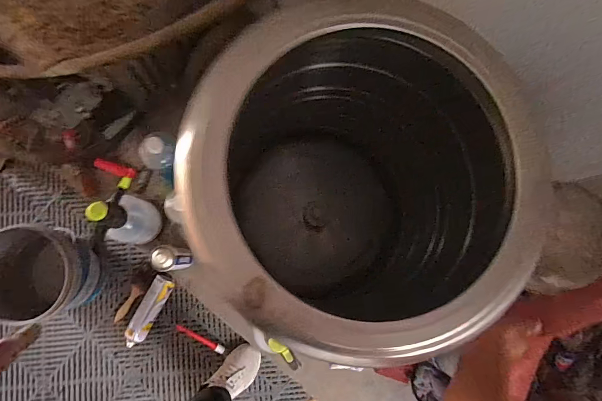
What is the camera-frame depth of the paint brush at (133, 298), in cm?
120.0
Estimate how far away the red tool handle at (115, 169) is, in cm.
110.3
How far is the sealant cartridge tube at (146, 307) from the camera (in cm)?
116.4
